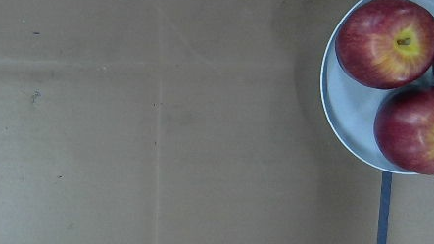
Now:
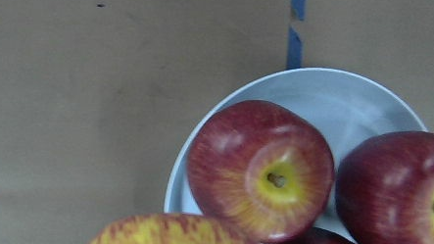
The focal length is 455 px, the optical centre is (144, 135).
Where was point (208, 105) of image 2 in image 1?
[343, 9]
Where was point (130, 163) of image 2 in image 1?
[292, 49]
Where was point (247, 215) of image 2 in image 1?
[387, 62]
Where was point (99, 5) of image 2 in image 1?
out of view
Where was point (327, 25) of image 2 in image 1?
out of view
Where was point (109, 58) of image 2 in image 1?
out of view
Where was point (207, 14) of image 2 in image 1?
out of view
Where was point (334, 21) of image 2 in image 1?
out of view
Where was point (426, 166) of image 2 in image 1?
out of view
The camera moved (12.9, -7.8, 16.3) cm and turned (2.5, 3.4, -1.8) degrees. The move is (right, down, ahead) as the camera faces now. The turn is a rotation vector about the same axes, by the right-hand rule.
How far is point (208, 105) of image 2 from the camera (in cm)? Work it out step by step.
Match in image 1: (343, 9)
Lens distortion: small
Corrected for the turn = (343, 9) rotated by (-2.5, -3.4, 1.8) degrees = (313, 38)
Parallax in x = 313 − 208 = 105 px
Pixels from centre = 313 − 144 = 169 px
Depth = (focal length × move right − pixels from centre × move ahead) / parallax = (455 × 12.9 − 169 × 16.3) / 105 = (5869.5 − 2754.7) / 105 = 3114.8 / 105 = 29.7 cm
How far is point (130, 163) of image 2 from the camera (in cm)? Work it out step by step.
Match in image 1: (292, 49)
Lens distortion: small
Corrected for the turn = (292, 49) rotated by (-2.5, -3.4, 1.8) degrees = (264, 75)
Parallax in x = 264 − 130 = 134 px
Pixels from centre = 264 − 144 = 120 px
Depth = (focal length × move right − pixels from centre × move ahead) / parallax = (455 × 12.9 − 120 × 16.3) / 134 = (5869.5 − 1956) / 134 = 3913.5 / 134 = 29.2 cm
